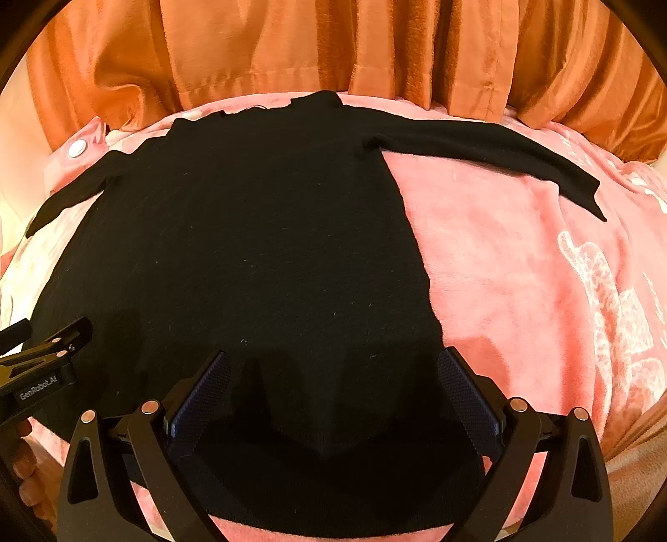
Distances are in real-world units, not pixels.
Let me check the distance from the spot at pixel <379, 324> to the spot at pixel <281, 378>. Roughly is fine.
0.06 metres.

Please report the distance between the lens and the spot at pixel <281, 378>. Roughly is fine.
0.13 metres.

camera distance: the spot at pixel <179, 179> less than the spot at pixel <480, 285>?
Nope.

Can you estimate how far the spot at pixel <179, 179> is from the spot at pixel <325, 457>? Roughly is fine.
0.29 metres.

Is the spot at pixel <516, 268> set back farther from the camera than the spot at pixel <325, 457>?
Yep.

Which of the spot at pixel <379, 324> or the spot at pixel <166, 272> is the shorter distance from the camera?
The spot at pixel <379, 324>.

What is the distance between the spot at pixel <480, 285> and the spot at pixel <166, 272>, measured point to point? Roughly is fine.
0.23 metres.

